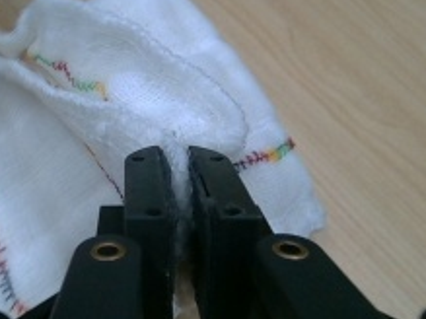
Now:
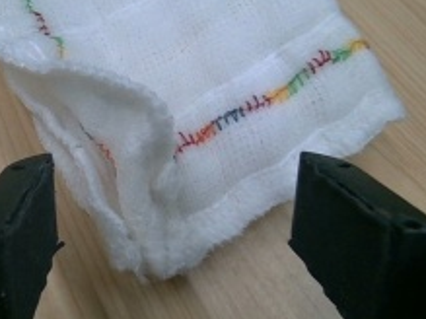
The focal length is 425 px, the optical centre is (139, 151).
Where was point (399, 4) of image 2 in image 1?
[311, 101]
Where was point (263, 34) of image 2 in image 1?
hidden
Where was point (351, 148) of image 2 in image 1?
hidden
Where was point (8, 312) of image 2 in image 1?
on the gripper
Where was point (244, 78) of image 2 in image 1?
hidden
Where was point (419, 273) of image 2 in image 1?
on the gripper
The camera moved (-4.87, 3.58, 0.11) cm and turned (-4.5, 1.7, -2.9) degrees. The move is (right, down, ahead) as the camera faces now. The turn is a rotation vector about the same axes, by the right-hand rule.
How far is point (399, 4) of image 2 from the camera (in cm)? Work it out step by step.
Match in image 1: (311, 101)
Lens distortion: small
Without the rotation = (311, 101) rotated by (4.5, -1.7, 2.9) degrees = (302, 76)
Disparity in x = 302 - 399 = -97 px
Pixels from centre = 302 - 139 = 163 px
Depth = (focal length × move right - pixels from centre × move ahead) / disparity = (425 × (-4.87) - 163 × 0.11) / (-97) = (-2069.75 - 17.93) / (-97) = -2087.68 / (-97) = 21.5 cm
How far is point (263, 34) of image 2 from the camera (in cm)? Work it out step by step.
Match in image 1: hidden, so can't triangulate
Estimated depth ≈ 14.6 cm
